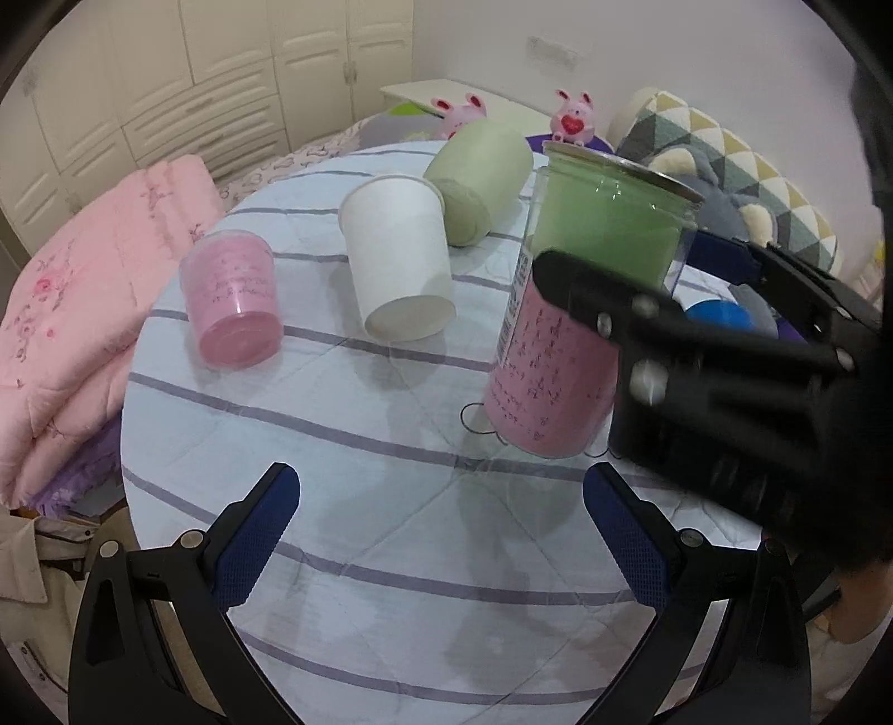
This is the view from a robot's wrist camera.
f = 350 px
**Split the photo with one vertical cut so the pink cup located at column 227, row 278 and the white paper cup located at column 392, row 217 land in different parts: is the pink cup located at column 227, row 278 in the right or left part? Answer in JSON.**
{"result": "left"}

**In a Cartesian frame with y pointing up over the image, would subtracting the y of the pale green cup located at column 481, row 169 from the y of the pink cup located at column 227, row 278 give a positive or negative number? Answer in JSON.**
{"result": "negative"}

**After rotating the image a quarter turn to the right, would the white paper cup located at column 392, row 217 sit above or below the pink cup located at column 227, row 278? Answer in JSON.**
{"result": "below"}

